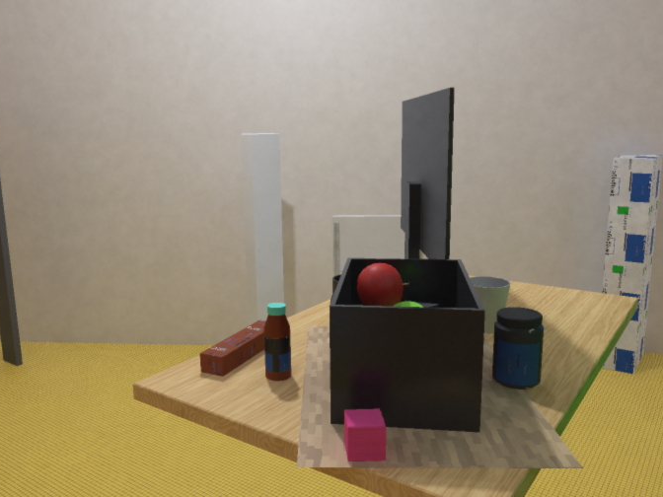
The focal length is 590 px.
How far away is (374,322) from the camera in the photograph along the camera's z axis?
0.790m

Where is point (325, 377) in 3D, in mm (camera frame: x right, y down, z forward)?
(-11, 212, 980)

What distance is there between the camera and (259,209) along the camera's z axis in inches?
109.37

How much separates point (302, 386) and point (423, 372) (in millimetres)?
233

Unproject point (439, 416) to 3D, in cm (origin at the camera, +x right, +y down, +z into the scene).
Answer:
(14.5, 22.6, 80.6)

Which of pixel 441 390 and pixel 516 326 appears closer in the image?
pixel 441 390

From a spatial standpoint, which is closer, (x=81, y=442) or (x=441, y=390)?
(x=441, y=390)

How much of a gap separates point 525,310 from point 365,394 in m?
0.315

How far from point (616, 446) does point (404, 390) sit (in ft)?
6.464

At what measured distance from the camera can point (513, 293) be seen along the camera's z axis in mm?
1467

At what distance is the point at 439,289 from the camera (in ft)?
3.511

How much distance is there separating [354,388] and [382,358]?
5.8cm

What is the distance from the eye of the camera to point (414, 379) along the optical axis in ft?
2.622

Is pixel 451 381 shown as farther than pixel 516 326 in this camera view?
No

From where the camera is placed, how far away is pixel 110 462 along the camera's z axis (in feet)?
7.364

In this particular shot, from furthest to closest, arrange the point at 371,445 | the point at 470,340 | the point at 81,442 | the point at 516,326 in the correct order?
the point at 81,442
the point at 516,326
the point at 470,340
the point at 371,445

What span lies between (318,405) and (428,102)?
660 mm

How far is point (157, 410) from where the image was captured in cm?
266.8

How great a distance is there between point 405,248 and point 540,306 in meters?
0.326

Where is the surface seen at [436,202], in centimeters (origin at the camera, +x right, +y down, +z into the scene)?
(20.1, -8.8, 115.1)

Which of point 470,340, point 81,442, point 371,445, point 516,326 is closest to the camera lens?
point 371,445

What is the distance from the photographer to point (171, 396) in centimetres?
90.9

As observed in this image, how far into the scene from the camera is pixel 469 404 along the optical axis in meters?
0.798
